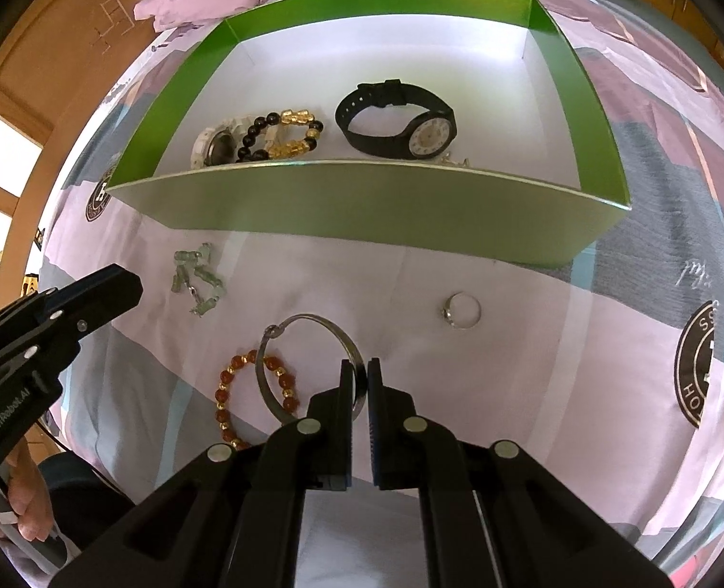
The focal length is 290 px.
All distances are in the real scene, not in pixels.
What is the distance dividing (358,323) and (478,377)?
0.219ft

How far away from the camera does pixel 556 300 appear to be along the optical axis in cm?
13.1

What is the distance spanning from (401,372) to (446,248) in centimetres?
6.6

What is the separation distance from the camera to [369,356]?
14.5 cm

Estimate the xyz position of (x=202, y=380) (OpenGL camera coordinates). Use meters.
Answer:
(-0.101, -0.055, -0.161)

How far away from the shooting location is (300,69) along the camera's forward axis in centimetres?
20.9

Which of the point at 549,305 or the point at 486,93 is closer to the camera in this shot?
the point at 549,305

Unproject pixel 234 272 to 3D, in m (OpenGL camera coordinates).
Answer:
(-0.080, 0.014, -0.172)

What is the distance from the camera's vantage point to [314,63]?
20.7 centimetres

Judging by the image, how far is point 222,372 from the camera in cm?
15.6

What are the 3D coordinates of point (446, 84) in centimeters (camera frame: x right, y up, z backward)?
(6.3, 15.7, -17.3)

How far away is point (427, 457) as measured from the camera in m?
0.065

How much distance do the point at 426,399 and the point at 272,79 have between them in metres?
0.289

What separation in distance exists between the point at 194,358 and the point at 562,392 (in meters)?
0.217

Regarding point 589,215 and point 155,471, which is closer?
point 589,215

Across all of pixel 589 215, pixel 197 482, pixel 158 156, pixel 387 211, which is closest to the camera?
pixel 197 482

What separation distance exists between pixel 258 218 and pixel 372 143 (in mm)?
77

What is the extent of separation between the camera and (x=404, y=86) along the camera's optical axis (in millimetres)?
154

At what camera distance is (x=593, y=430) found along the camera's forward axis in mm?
110

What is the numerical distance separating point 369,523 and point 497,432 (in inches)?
3.29

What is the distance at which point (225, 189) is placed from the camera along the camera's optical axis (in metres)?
0.118

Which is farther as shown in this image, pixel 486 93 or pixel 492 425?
pixel 486 93

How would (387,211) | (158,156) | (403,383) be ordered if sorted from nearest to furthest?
(387,211) < (403,383) < (158,156)
